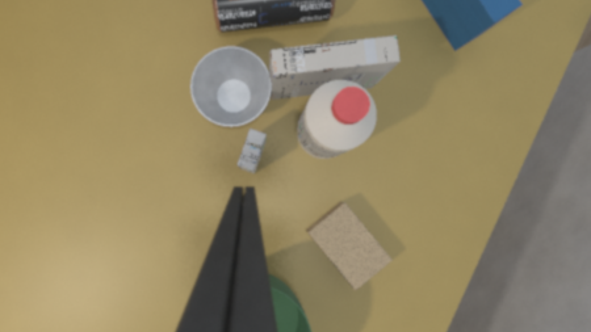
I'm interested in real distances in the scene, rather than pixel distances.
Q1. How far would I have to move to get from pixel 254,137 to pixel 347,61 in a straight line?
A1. about 12 cm

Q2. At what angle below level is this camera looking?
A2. about 83°

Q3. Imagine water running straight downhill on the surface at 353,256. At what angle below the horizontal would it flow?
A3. about 0°

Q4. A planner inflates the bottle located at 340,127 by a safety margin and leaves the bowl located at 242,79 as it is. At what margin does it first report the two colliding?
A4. about 4 cm

